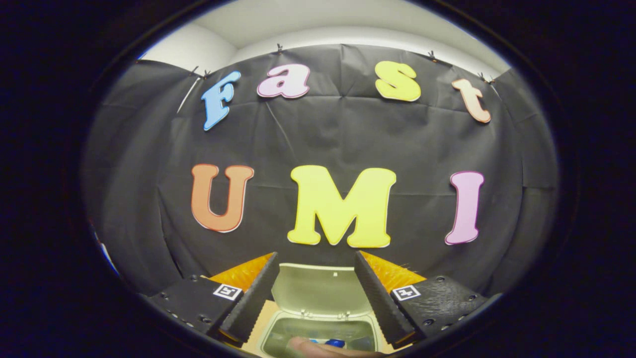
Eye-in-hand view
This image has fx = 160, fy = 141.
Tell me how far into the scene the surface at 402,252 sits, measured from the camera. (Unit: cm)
44.4
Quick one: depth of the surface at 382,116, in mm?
477
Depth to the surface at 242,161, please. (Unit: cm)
53.8
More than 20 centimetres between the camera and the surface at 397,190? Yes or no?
yes
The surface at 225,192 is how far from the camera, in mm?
531
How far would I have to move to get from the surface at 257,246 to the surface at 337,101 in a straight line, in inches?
26.3
